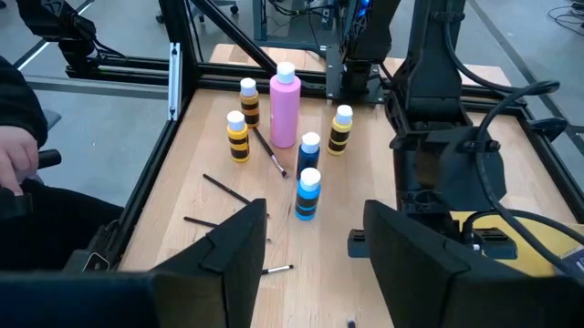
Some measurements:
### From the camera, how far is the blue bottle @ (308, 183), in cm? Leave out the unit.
40.3

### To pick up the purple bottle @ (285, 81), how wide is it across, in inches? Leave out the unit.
1.8

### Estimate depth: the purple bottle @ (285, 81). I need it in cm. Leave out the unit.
45.9

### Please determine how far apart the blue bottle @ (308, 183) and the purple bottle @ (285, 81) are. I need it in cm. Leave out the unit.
16.7

